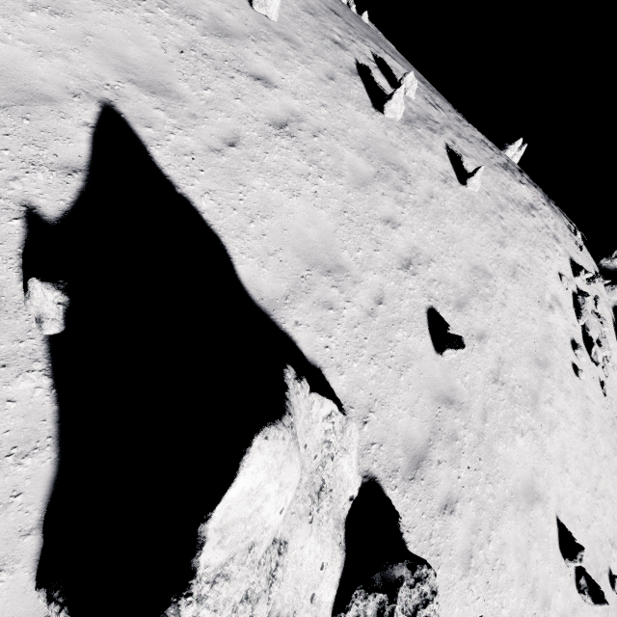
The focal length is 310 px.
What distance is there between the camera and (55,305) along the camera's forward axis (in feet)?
10.1

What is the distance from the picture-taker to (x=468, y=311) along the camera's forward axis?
833 cm

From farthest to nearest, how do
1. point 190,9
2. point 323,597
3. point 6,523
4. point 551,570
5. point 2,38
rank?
point 551,570 → point 190,9 → point 2,38 → point 323,597 → point 6,523

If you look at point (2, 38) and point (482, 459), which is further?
point (482, 459)

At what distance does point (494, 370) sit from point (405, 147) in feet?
22.2

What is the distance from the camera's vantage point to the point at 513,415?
8.33m

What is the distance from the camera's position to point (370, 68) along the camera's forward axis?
9664 millimetres

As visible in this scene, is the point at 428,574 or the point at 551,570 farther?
the point at 551,570

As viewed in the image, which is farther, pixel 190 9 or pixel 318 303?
pixel 190 9

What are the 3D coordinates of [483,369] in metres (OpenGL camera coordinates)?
(4.57, -1.60, -8.06)

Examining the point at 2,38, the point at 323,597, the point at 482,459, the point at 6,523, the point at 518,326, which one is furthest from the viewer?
the point at 518,326

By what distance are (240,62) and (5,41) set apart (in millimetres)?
3793

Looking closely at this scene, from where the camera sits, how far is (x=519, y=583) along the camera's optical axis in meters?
6.68

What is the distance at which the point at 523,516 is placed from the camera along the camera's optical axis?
24.4 feet

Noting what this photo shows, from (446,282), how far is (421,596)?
20.8ft

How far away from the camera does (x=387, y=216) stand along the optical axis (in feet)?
24.3

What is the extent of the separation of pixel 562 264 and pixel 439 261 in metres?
11.1

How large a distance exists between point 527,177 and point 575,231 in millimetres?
4357

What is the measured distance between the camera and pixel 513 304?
10070 millimetres

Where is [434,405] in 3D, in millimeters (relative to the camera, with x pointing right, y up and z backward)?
(2694, -2075, -6605)

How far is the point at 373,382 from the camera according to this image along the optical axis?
5.82 meters

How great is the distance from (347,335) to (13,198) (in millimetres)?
5029

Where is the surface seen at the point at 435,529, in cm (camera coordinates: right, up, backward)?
(235, -410, -571)
